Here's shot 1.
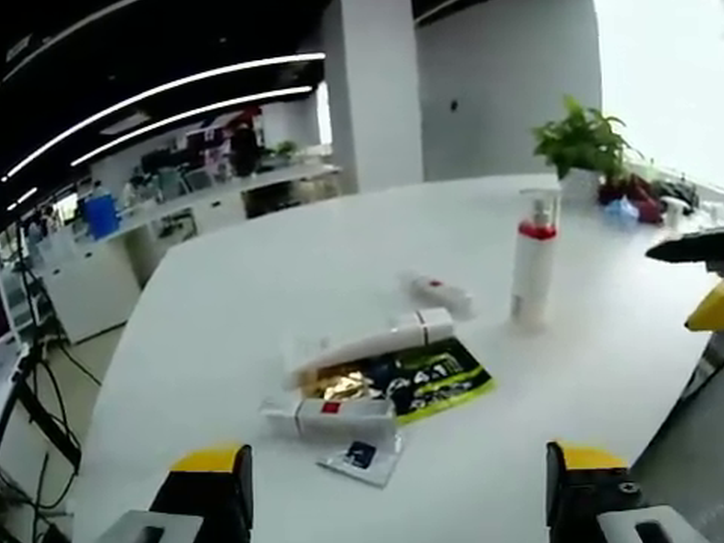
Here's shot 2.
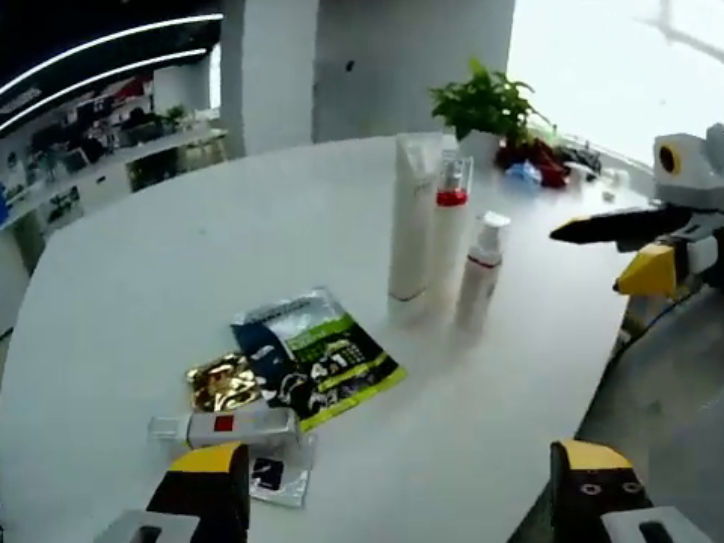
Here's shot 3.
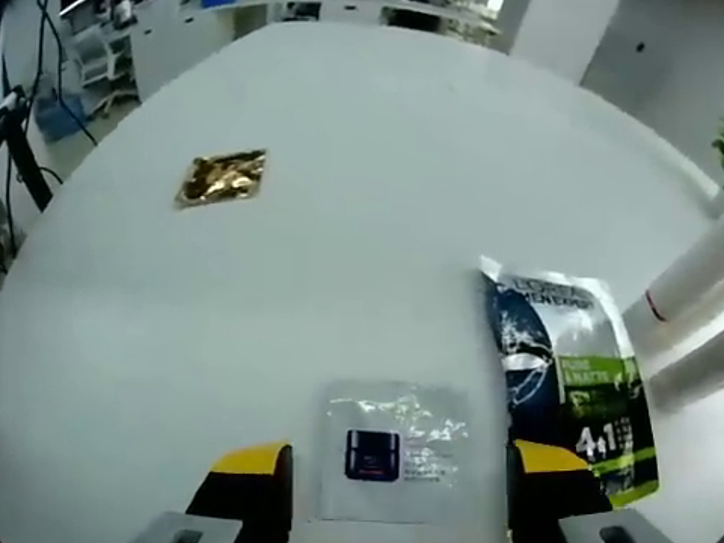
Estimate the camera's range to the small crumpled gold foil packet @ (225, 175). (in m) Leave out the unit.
0.22
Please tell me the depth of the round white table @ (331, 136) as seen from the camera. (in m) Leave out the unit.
0.27
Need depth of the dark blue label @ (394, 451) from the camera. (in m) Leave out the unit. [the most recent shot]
0.12
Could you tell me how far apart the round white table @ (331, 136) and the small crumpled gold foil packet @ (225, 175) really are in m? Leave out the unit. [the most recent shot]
0.10
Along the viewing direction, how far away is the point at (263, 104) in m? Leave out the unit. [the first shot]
4.84
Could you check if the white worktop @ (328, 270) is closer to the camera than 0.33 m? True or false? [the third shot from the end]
false
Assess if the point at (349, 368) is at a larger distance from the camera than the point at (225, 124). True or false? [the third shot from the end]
false
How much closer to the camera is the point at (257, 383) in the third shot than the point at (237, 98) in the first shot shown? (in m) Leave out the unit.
4.50
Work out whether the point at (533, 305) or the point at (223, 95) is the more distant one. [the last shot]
point at (223, 95)
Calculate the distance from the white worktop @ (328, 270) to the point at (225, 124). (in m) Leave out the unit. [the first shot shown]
5.38
